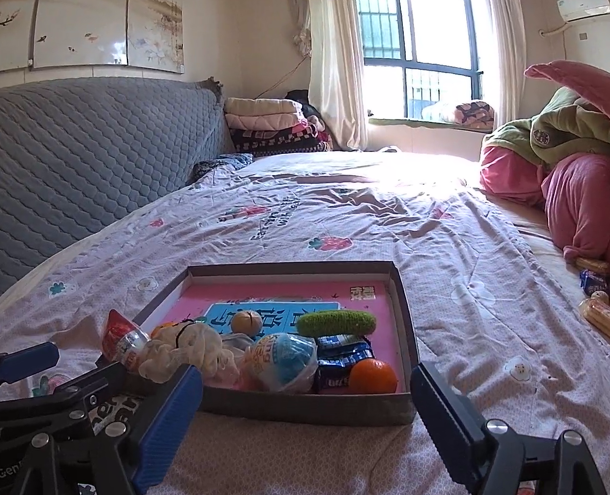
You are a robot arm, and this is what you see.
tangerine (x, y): (x=373, y=376)
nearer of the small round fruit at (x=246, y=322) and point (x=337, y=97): the small round fruit at (x=246, y=322)
